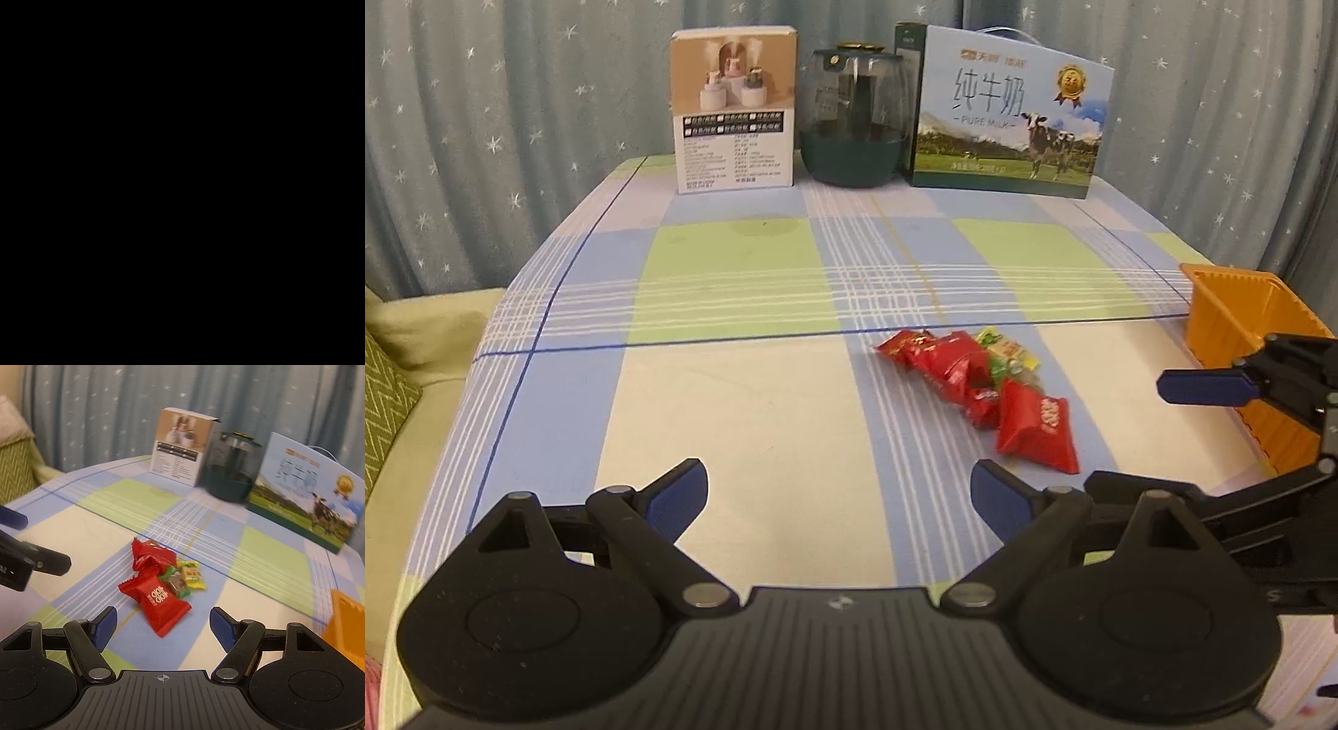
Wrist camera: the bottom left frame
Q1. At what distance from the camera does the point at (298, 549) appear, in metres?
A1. 0.419 metres

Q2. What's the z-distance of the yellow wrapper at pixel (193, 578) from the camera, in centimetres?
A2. 26.6 centimetres

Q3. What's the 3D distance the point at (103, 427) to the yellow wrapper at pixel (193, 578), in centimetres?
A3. 83.1 centimetres

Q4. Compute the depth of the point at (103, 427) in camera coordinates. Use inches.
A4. 30.9 inches

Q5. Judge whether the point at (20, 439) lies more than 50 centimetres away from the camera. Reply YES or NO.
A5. YES

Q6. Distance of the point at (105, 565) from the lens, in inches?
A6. 10.3 inches

